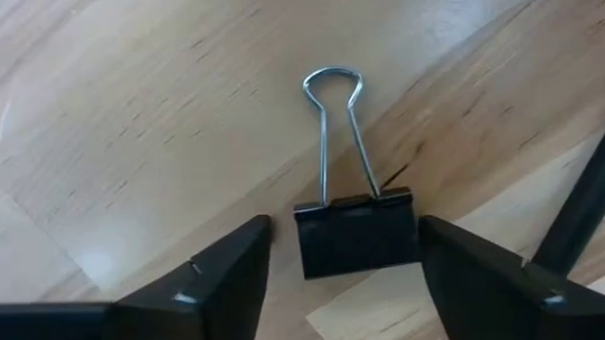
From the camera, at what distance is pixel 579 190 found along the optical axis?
0.103 m

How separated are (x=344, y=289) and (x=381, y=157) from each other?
0.044m

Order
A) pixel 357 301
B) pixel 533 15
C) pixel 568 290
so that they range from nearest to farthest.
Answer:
pixel 568 290 < pixel 533 15 < pixel 357 301

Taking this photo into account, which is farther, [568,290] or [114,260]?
[114,260]

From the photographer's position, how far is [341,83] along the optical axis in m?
0.101

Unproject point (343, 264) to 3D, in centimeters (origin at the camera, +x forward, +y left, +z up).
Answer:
(10.5, -1.2, -2.7)

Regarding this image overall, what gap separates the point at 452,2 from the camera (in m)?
0.095

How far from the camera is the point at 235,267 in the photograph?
72 millimetres

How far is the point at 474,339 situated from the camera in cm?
7.5

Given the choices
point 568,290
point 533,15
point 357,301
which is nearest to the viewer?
point 568,290

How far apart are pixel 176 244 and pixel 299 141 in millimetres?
49

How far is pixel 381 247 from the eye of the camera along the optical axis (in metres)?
0.104

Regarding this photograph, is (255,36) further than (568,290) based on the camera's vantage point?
Yes

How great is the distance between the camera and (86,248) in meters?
0.113

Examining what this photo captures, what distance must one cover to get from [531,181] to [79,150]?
5.27 inches

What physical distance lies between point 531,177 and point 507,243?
0.022 meters

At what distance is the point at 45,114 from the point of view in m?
0.104

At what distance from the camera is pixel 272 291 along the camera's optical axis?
11.6 cm

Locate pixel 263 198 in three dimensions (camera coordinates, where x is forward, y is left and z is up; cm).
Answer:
(10.9, 1.2, -0.8)

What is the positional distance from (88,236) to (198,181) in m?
0.039

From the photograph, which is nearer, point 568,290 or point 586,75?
point 568,290

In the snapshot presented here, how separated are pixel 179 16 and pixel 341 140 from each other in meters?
0.055

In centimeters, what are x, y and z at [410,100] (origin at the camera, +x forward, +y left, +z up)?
(10.1, -3.1, 2.0)
